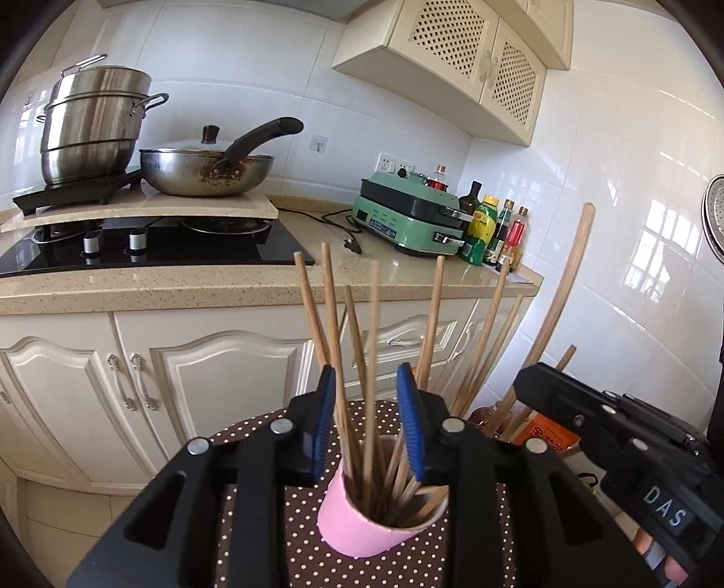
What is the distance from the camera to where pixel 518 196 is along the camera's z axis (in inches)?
37.65

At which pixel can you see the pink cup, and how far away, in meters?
(362, 520), 0.129 meters

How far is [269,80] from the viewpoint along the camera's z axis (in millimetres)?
624

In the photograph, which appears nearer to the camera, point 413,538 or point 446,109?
point 413,538

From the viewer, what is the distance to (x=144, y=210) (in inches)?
13.42

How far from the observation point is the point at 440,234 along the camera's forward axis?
2.240 feet

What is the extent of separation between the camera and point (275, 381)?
20.05 inches

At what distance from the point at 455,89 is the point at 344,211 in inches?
22.06

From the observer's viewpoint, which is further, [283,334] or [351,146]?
[351,146]

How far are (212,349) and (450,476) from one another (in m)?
0.439

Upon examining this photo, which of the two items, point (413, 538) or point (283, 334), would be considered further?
point (283, 334)

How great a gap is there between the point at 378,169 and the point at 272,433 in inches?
41.91

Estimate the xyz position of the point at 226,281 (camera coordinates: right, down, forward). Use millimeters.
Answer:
(-197, -30, 366)

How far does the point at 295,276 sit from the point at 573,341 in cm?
96.4

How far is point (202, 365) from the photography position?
0.406m

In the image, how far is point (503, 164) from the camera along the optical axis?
98.8 cm

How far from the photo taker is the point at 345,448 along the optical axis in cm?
15.8

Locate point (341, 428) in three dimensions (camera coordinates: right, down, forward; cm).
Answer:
(-1.4, 7.8, 16.1)
